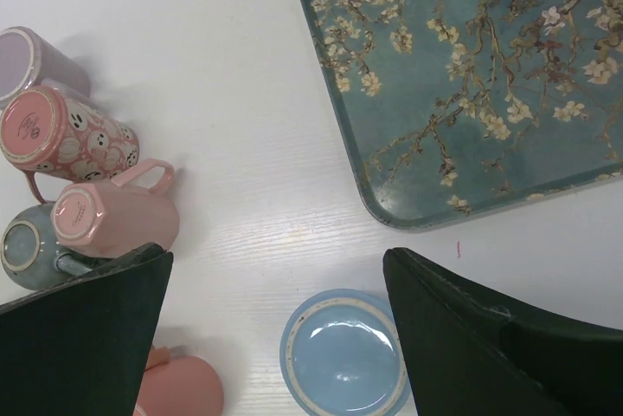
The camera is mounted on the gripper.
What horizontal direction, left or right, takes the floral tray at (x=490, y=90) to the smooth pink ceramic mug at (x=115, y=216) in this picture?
Left
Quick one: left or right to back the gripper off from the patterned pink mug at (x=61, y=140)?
Right
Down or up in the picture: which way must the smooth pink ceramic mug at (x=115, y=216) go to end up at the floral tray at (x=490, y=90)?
Up
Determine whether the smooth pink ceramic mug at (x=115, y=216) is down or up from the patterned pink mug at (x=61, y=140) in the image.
Down
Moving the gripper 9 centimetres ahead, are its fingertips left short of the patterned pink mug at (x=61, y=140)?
Yes
